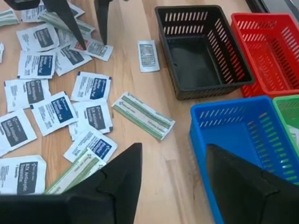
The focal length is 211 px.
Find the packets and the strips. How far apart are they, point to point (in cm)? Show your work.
Packets: at (54, 115), depth ≈ 28.1 cm
Strips: at (142, 115), depth ≈ 30.2 cm
Offset in the image plane ≈ 11.8 cm
Depth offset = 30.2 − 28.1 = 2.1 cm
Straight-line distance = √(offset in the image plane² + depth offset²) = √(11.8² + 2.1²) = 12.0 cm
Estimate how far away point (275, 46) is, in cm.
38.1
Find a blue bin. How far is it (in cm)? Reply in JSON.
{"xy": [241, 137], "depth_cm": 30.5}
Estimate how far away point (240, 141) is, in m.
0.30
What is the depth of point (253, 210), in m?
0.07
